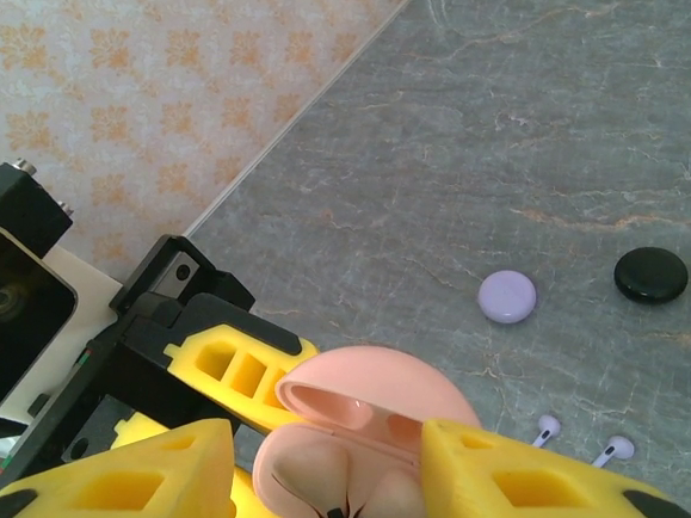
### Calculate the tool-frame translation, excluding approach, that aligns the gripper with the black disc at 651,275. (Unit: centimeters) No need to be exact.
26 centimeters to the right and 10 centimeters down

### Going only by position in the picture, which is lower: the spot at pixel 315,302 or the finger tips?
the finger tips

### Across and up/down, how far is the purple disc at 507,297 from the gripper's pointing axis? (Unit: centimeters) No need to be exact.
16 centimeters to the right and 14 centimeters down

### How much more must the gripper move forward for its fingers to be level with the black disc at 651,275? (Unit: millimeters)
about 259 millimeters

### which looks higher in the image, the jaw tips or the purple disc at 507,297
the purple disc at 507,297

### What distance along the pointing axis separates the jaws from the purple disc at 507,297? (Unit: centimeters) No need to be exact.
about 29 centimeters

